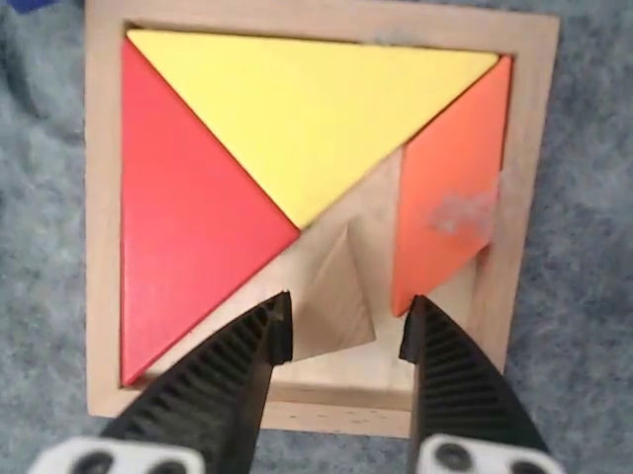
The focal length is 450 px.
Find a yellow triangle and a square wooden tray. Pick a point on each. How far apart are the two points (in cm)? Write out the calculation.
Yellow triangle: pixel (308, 118), depth ≈ 12.0 cm
Square wooden tray: pixel (99, 295), depth ≈ 12.9 cm
Offset in the image plane ≈ 7.7 cm
Depth offset = 12.9 - 12.0 = 0.9 cm
Distance = √(offset in the image plane² + depth offset²) = √(7.7² + 0.9²) = 7.8 cm
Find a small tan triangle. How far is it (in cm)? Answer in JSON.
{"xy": [336, 292], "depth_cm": 13.0}
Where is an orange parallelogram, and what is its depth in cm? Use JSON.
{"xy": [451, 207], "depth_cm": 12.4}
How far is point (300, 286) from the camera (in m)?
0.14
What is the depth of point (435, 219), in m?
0.12
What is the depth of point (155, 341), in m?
0.13
